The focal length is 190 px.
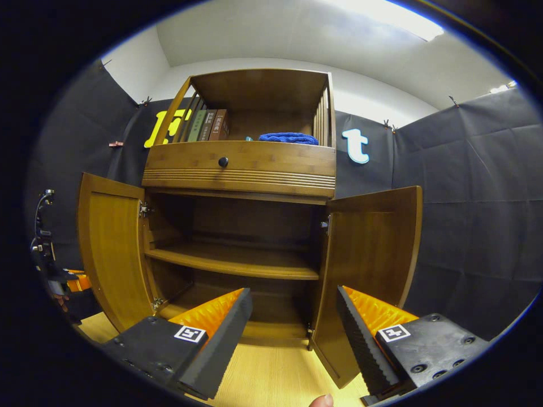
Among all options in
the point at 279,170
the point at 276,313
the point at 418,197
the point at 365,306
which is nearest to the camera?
the point at 365,306

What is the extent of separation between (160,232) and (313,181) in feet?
1.64

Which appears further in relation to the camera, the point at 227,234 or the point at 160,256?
the point at 227,234

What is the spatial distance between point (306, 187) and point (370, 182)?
0.80 meters

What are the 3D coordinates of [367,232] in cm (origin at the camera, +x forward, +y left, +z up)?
(25.6, -15.2, -5.3)

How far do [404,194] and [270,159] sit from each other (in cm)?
31.1

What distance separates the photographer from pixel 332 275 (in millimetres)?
373

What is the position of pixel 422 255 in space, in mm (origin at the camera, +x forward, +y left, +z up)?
(683, -806, -318)

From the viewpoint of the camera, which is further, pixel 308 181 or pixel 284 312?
pixel 284 312

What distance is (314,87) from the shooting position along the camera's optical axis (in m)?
0.57

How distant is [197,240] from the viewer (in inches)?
28.42

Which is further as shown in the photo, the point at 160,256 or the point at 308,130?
the point at 308,130

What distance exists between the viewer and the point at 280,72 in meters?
0.49

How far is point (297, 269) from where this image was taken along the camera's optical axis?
0.49 m

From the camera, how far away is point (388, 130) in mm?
1109

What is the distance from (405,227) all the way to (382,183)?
1043 millimetres

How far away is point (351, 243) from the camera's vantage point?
307 mm

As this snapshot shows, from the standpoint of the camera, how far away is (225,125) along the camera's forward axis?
714 mm

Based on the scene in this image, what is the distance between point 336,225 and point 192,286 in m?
0.69

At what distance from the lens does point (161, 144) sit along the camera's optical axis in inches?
15.94

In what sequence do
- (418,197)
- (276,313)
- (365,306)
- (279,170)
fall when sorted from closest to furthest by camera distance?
(365,306) → (418,197) → (279,170) → (276,313)

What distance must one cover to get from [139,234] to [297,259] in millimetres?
520

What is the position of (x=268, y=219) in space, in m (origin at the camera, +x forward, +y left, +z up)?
(0.761, 0.014, -0.074)
